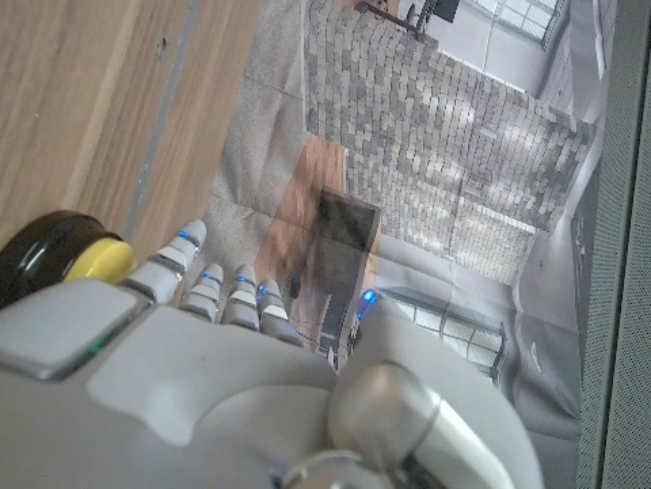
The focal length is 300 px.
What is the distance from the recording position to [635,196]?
4.388 ft

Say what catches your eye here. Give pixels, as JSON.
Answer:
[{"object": "yellow button", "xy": [105, 260]}]

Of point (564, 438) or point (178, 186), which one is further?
point (564, 438)

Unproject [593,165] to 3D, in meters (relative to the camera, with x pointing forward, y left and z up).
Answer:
(0.785, -0.635, 0.174)

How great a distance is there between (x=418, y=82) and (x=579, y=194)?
1.484 feet

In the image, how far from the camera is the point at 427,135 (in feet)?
2.199

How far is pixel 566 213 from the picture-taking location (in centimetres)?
73.9

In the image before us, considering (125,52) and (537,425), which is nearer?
(125,52)

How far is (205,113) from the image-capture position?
1.024ft

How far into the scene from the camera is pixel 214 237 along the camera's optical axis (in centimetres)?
51.2

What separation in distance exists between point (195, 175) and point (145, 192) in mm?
123

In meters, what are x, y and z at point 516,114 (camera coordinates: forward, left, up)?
(0.745, -0.435, 0.275)

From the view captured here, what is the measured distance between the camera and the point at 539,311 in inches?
26.57

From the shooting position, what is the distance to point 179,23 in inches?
8.04

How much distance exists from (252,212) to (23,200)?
1.394 feet

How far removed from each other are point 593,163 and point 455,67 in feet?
1.321

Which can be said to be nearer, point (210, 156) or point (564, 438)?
point (210, 156)

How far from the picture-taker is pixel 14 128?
0.105 m
